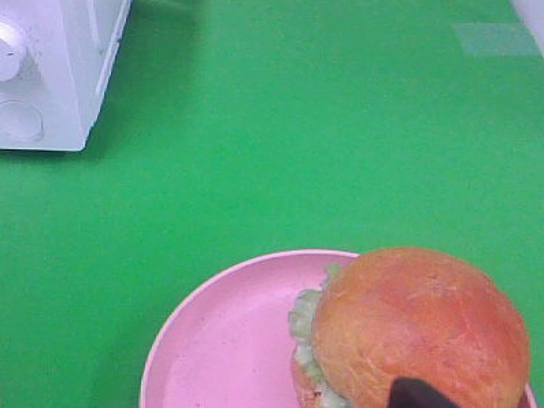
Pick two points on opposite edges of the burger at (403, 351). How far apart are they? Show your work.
Physical size ≈ 12.0 cm
Edges: (296, 392), (516, 309)
Apparent size = √((516 - 296)² + (392 - 309)²) = 235 px
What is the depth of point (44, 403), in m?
0.403
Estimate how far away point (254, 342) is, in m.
0.421
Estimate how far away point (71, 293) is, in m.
0.456
